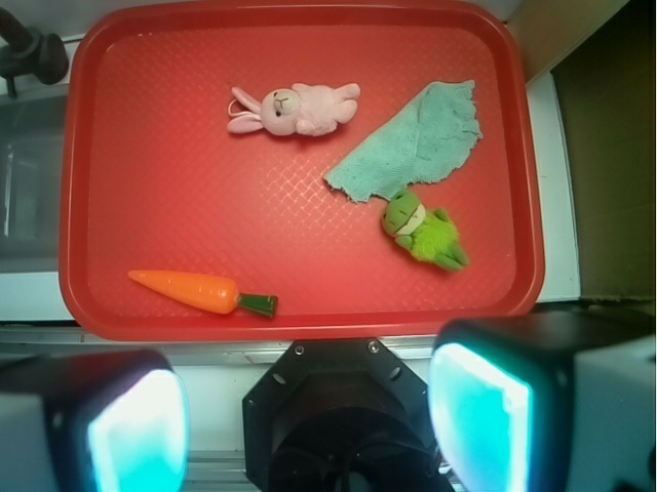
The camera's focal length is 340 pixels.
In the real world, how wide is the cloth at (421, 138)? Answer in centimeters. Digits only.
6.9
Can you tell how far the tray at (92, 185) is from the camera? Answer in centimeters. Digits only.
29.1
